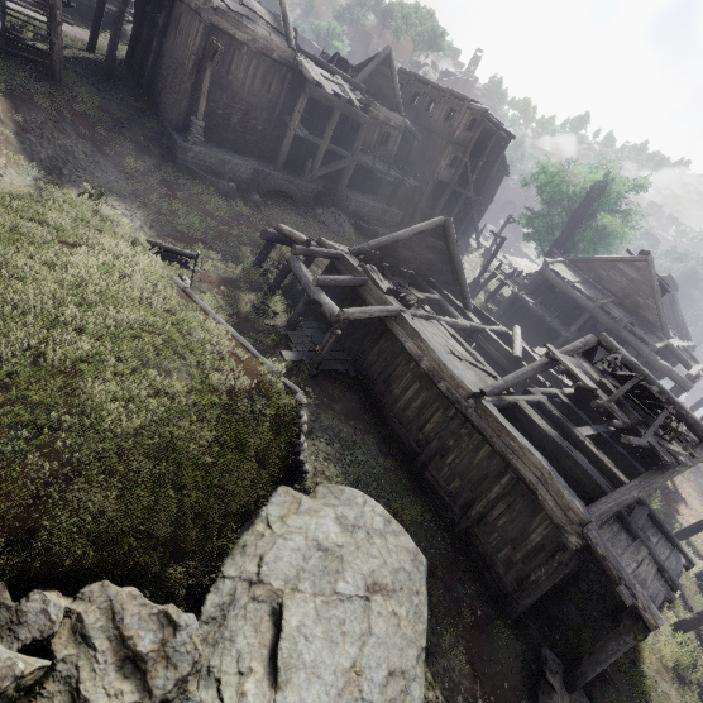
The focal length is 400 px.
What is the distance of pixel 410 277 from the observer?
21370mm

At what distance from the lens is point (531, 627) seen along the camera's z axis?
11.1 meters

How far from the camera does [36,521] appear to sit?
18.8 feet

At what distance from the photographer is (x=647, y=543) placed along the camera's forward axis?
10633mm

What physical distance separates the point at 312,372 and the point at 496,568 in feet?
28.9

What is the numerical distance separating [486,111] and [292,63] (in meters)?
16.5

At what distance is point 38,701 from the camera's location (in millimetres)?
4808

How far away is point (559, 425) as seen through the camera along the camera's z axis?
578 inches

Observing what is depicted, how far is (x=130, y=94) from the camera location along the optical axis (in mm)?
24303

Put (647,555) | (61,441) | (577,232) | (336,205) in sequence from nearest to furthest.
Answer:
1. (61,441)
2. (647,555)
3. (336,205)
4. (577,232)

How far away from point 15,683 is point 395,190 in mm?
31296

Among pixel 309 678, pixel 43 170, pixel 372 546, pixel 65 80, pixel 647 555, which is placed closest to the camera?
pixel 309 678

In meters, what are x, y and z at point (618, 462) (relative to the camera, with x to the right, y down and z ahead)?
(10.30, 4.26, 14.89)

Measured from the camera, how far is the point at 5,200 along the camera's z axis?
30.6 ft

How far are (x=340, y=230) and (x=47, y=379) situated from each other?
22.6 metres

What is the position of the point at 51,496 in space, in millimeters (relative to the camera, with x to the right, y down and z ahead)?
(-4291, 2089, 5910)

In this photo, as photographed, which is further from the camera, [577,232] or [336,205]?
[577,232]

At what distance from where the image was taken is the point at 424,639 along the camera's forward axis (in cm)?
899

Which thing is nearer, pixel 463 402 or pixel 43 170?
pixel 463 402

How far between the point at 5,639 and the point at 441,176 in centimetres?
3589

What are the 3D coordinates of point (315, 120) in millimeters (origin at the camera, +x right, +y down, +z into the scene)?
(-2182, -14468, 26396)

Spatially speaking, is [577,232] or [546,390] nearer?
[546,390]

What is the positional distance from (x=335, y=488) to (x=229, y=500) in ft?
11.4
